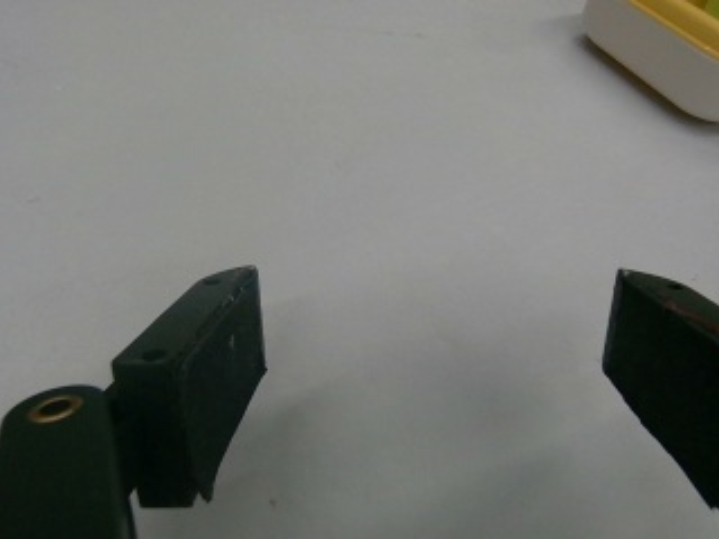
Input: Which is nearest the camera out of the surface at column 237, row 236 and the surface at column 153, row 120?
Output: The surface at column 237, row 236
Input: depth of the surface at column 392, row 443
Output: 14.8 centimeters
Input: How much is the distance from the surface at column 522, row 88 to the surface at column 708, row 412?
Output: 24.7 centimeters
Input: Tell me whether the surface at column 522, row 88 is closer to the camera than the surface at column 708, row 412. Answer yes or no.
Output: No
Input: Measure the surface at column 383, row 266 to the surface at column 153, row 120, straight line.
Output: 14.1 centimeters
